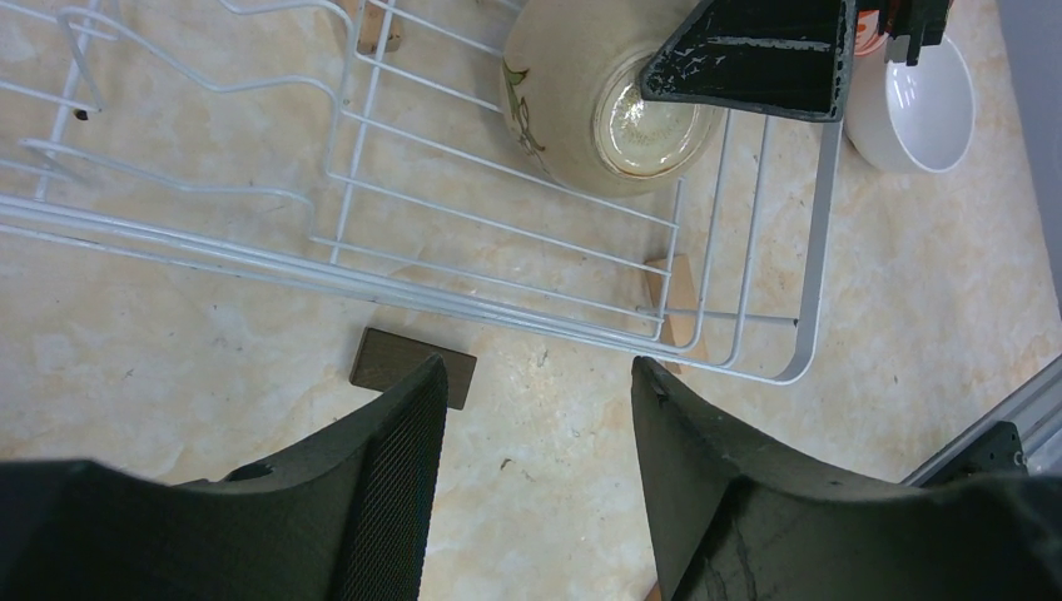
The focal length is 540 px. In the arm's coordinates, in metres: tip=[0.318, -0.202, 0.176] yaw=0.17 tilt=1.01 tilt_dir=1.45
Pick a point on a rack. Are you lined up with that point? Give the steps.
Rack: at (477, 249)
Going straight down, the gripper lands at: (419, 357)
Offset right in the image ≈ 0.031 m
Offset up in the image ≈ 0.061 m
Image right, in the arm's axes = (cos(yaw), sin(yaw)) = (cos(0.17), sin(0.17)) = (0.986, 0.169)
Image up, in the arm's axes = (-sin(yaw), cos(yaw)) = (-0.169, 0.986)
Move = offset right × image right + offset up × image up = 0.031 × (0.986, 0.169) + 0.061 × (-0.169, 0.986) = (0.020, 0.065) m
New position = tip + move = (0.318, -0.202) + (0.020, 0.065) = (0.338, -0.137) m
Distance to move = √(0.020² + 0.065²) = 0.068 m
Lined up (within 0.02 m)? 0.068 ≥ 0.02, so no
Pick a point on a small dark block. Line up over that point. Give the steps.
Small dark block: at (392, 353)
Going straight down, the gripper lands at: (419, 357)
Offset right in the image ≈ -0.017 m
Offset up in the image ≈ 0.002 m
Image right, in the arm's axes = (cos(yaw), sin(yaw)) = (cos(0.17), sin(0.17)) = (0.986, 0.169)
Image up, in the arm's axes = (-sin(yaw), cos(yaw)) = (-0.169, 0.986)
Move = offset right × image right + offset up × image up = -0.017 × (0.986, 0.169) + 0.002 × (-0.169, 0.986) = (-0.017, -0.001) m
New position = tip + move = (0.318, -0.202) + (-0.017, -0.001) = (0.301, -0.203) m
Distance to move = √((-0.017)² + (-0.001)²) = 0.017 m
Lined up before the move (within 0.02 m)? 0.017 < 0.02, so yes
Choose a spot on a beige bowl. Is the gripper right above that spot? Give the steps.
Beige bowl: at (614, 144)
Going straight down, the gripper lands at: (419, 357)
Offset right in the image ≈ 0.064 m
Offset up in the image ≈ 0.096 m
Image right, in the arm's axes = (cos(yaw), sin(yaw)) = (cos(0.17), sin(0.17)) = (0.986, 0.169)
Image up, in the arm's axes = (-sin(yaw), cos(yaw)) = (-0.169, 0.986)
Move = offset right × image right + offset up × image up = 0.064 × (0.986, 0.169) + 0.096 × (-0.169, 0.986) = (0.047, 0.105) m
New position = tip + move = (0.318, -0.202) + (0.047, 0.105) = (0.365, -0.097) m
Distance to move = √(0.047² + 0.105²) = 0.115 m
Lined up (within 0.02 m)? 0.115 ≥ 0.02, so no
